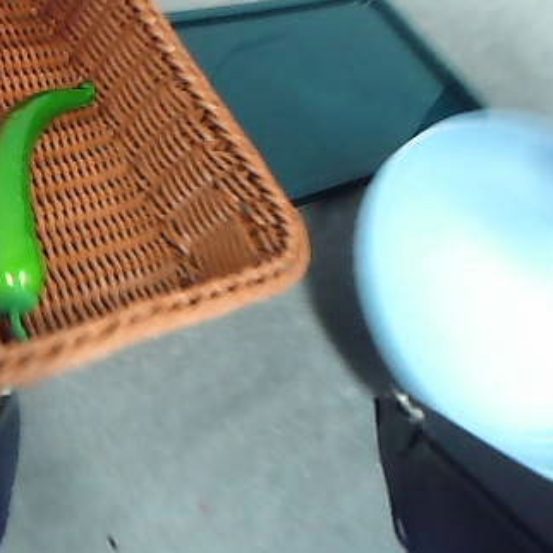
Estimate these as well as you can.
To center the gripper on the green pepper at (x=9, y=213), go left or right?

Pretty sure it's left.

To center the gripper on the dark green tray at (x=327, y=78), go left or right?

Pretty sure it's right.

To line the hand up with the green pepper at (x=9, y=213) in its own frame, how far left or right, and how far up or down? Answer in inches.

The gripper should go 3.4 in left and 1.2 in down.

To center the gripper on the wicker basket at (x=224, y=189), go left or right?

Pretty sure it's right.

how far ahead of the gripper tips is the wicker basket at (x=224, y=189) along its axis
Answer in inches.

Around 10.3 in forward.

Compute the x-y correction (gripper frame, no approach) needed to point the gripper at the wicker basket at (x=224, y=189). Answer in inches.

You'd move 0.4 in right and 1.3 in down.

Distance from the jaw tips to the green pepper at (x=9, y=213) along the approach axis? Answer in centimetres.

It's 21.6 cm.

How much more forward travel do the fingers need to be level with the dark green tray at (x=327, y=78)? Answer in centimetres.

That'd be 43.9 cm.

